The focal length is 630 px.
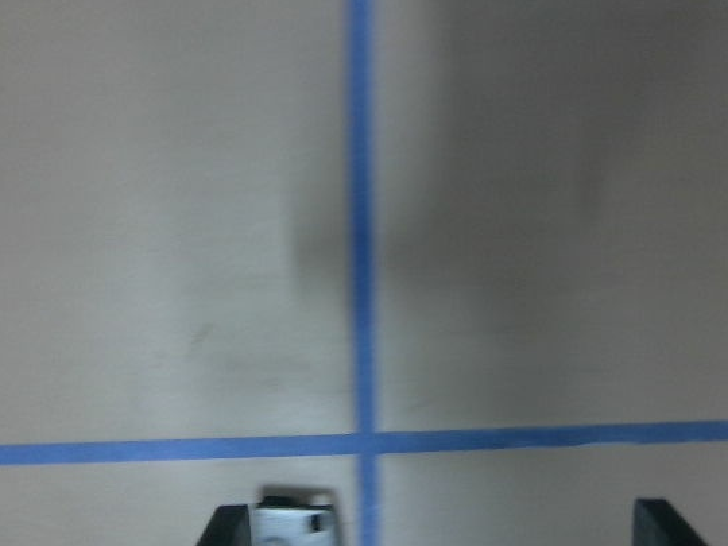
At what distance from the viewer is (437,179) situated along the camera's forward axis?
0.262 m

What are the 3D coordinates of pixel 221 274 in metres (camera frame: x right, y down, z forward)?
(-0.061, 0.001, 0.272)

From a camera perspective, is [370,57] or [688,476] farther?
[688,476]

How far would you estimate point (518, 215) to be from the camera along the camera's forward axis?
26.4cm

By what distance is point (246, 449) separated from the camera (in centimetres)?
28.7

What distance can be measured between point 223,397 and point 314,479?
5.7 cm

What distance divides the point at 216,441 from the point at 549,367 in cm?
15.5

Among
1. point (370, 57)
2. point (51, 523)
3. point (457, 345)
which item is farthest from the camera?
point (51, 523)

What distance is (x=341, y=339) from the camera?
27.6 cm

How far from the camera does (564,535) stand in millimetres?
292

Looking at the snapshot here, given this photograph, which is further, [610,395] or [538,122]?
[610,395]

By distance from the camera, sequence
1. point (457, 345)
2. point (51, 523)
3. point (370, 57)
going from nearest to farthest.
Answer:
point (370, 57)
point (457, 345)
point (51, 523)

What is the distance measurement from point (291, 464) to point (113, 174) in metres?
0.149

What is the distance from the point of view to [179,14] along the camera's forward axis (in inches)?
9.93

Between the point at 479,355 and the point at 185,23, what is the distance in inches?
7.22

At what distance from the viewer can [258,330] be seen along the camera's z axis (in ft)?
0.906

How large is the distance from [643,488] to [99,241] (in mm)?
270

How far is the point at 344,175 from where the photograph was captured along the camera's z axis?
26.3cm

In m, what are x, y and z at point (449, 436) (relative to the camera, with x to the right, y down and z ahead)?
(0.039, 0.075, 0.284)

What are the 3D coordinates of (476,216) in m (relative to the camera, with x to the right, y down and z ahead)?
(0.048, -0.024, 0.265)

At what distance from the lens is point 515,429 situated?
28.3 centimetres

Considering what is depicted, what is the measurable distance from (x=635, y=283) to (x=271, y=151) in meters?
0.166
